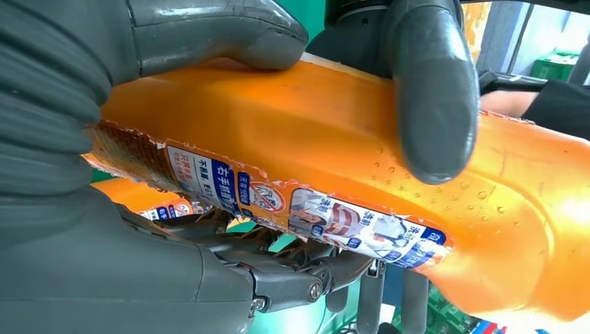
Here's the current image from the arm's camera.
Depth to the surface at (312, 163), please. Answer in centimetres. Leave out the unit.

9.2

I want to know how far the surface at (269, 107) is from the camera. Answer in centimetres. Leave out the unit.

9.2

What's the depth to the surface at (389, 172)? Answer in centimetres. Leave out the unit.

8.8

Can you measure the surface at (389, 172) to the surface at (312, 163)? Answer in centimetres. Leave out the unit.

2.3

